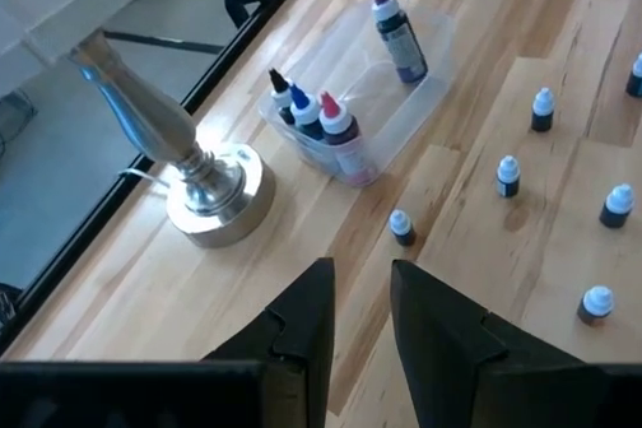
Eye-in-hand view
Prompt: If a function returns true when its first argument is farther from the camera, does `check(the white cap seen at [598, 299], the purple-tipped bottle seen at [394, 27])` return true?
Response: no

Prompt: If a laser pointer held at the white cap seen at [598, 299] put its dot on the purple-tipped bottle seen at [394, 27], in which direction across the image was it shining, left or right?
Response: left

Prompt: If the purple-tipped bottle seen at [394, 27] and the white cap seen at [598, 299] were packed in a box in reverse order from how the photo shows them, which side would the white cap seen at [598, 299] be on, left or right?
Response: left

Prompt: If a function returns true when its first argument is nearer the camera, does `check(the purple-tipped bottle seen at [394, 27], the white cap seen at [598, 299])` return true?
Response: no

